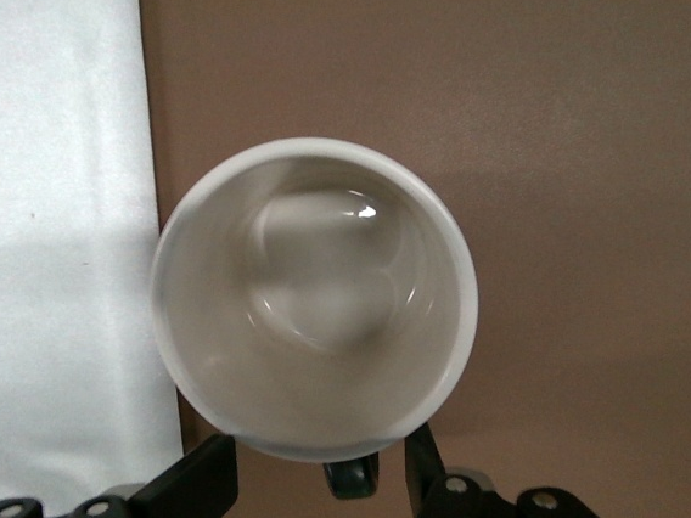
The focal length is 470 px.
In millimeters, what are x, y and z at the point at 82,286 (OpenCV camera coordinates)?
(-128, 13, 229)

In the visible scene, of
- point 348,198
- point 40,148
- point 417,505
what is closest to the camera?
point 417,505

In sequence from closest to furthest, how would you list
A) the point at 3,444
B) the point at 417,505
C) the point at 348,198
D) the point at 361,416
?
1. the point at 417,505
2. the point at 361,416
3. the point at 348,198
4. the point at 3,444

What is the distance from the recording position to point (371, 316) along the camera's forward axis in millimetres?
206

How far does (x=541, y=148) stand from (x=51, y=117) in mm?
223

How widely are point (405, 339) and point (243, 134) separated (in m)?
0.12

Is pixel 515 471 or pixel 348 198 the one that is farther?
pixel 515 471

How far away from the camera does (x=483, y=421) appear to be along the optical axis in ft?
0.73

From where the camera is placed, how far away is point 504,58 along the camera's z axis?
20.1 cm

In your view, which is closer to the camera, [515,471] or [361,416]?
[361,416]

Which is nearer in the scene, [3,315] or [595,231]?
[595,231]

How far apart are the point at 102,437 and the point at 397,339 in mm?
163

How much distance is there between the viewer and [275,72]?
20.9 centimetres

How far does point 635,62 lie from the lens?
0.20m

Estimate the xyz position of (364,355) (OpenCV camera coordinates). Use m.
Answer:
(0.008, 0.041, 0.199)

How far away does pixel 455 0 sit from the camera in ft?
0.65

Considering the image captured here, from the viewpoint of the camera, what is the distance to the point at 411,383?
0.15 meters

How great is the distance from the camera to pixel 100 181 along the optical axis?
22.1 cm

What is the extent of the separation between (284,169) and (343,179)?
0.04 meters

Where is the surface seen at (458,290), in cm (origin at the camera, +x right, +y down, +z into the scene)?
(3.2, 0.9, 13.5)

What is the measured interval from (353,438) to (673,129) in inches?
7.31

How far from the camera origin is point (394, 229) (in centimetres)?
19.5

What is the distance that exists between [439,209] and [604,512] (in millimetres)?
191
